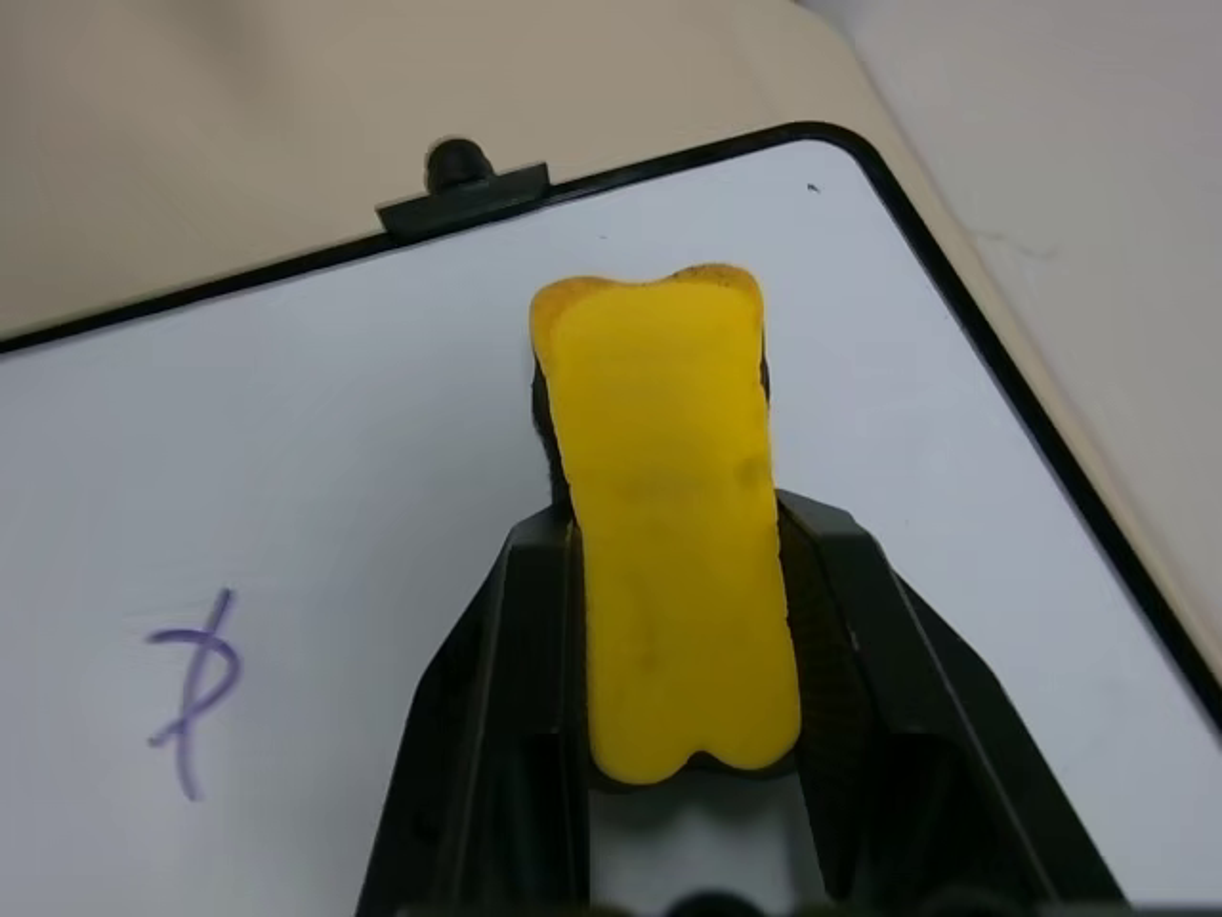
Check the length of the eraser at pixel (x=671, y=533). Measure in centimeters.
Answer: 6.0 centimetres.
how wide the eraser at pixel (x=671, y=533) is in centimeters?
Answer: 2.3 centimetres.
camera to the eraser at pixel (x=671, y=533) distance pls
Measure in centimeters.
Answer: 8.8 centimetres.
